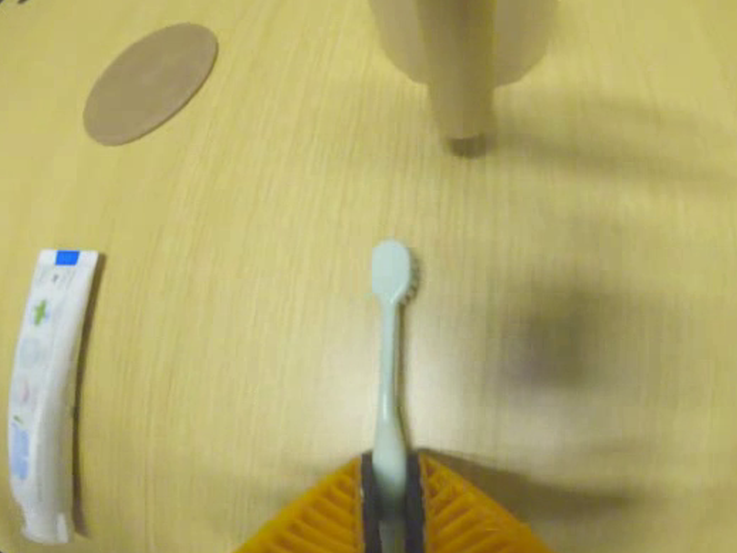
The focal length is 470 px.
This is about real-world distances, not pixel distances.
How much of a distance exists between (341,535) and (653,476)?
0.359 feet

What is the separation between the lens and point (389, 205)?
165 millimetres

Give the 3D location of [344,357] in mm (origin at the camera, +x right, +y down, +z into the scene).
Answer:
(-8, 32, 154)

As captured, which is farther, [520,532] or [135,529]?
[135,529]

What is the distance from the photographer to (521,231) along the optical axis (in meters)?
0.153

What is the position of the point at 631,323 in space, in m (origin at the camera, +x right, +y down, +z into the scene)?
(0.090, 0.019, 0.137)

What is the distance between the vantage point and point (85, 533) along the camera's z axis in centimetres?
15.8

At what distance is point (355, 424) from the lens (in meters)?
0.148

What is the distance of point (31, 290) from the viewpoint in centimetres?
17.9

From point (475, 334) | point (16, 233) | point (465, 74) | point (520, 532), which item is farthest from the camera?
point (16, 233)

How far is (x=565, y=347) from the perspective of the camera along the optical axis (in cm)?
14.1

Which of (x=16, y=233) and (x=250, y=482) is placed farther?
(x=16, y=233)

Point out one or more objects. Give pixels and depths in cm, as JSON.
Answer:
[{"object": "toothbrush", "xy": [391, 344], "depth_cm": 14.7}, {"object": "coaster", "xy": [148, 84], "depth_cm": 21.1}]

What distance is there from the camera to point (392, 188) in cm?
16.6

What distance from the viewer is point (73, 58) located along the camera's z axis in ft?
0.804

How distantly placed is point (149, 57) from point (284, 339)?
0.679 feet

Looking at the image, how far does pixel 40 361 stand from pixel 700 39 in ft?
1.197

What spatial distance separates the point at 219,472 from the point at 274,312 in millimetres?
74
